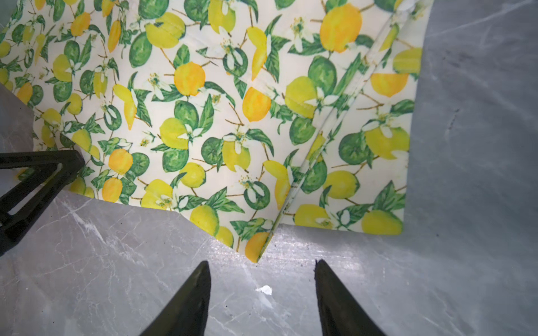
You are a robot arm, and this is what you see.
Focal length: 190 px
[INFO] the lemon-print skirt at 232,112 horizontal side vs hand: Left
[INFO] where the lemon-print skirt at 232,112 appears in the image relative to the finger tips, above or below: Above
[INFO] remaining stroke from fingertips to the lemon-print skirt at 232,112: 76 mm
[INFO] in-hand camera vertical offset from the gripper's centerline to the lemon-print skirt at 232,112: Up: 58 mm
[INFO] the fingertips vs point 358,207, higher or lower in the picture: Lower
